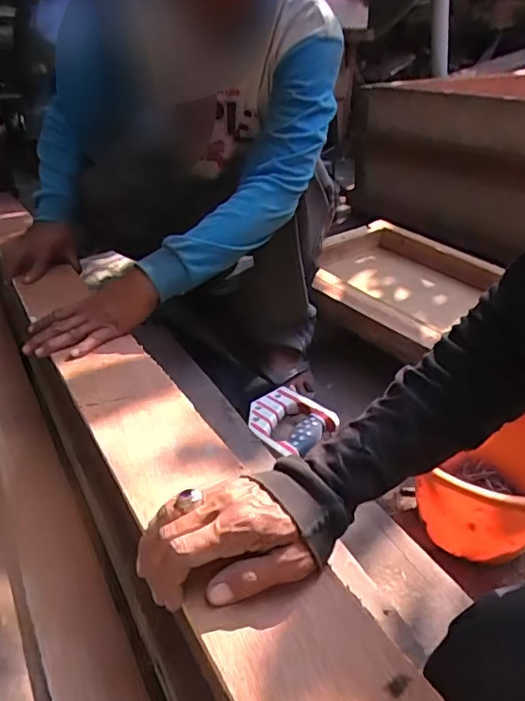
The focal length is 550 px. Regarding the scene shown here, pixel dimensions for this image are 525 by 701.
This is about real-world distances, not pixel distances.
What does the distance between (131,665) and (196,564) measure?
184 mm

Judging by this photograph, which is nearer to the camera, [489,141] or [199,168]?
[199,168]

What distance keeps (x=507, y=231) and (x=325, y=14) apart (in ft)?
3.213

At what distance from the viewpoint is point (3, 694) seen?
40.4cm

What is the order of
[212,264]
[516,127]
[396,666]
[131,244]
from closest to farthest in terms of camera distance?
[396,666], [212,264], [131,244], [516,127]

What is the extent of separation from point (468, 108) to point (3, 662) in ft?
5.420

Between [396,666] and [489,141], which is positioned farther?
[489,141]

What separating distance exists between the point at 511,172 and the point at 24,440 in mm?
1452

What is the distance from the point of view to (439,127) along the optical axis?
5.134ft

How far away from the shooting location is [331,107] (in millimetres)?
818

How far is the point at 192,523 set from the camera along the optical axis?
14.93 inches

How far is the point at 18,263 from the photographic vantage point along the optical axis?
0.902 meters

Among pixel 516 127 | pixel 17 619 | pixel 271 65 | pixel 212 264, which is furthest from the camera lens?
pixel 516 127

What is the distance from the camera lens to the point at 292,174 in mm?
788

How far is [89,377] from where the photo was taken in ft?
2.023

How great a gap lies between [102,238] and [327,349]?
0.513 meters

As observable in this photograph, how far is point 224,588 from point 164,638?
0.076 meters

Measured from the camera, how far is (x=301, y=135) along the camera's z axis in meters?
0.789

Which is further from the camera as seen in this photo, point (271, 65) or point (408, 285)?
point (408, 285)

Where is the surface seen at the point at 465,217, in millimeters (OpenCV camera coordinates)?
(581, -382, 1568)

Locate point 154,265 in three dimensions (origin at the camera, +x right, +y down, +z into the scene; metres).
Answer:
(-0.138, -0.108, 0.698)

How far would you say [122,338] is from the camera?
69.7cm

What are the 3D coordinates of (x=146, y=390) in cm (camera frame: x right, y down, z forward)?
(-12.6, 4.4, 59.8)
